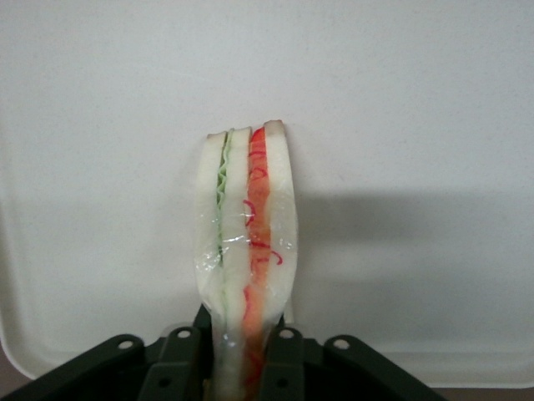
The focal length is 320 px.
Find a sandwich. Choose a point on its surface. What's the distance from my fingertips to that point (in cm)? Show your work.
Where the fingertips would meet: pixel (245, 308), depth ~ 16.3 cm
Sandwich: pixel (247, 242), depth ~ 14.3 cm
Ahead = object depth - fingertip depth = 14.3 - 16.3 = -2.0 cm
Right of the fingertips ~ 0.2 cm
Down from the fingertips ~ -3.6 cm
Straight-line distance = sqrt(ahead**2 + right**2 + down**2) = sqrt((-2.0)**2 + 0.2**2 + (-3.6)**2) = 4.1 cm
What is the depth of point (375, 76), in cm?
18.8
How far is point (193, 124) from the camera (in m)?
0.198
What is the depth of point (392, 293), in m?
0.213
